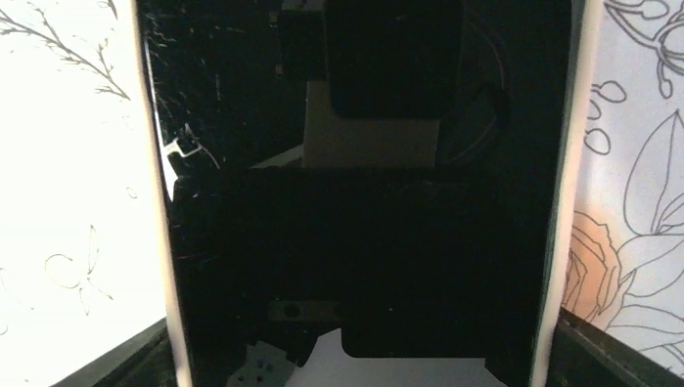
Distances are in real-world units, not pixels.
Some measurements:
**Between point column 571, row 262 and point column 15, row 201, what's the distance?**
About 111 millimetres.

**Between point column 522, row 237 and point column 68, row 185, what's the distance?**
About 87 millimetres.

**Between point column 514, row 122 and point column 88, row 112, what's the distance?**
About 76 millimetres.

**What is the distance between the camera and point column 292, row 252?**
About 79 millimetres.

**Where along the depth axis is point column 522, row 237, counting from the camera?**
About 77 millimetres.

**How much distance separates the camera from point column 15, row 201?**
About 84 millimetres.

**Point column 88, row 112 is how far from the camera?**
About 77 millimetres.

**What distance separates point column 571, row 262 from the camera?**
About 82 millimetres.

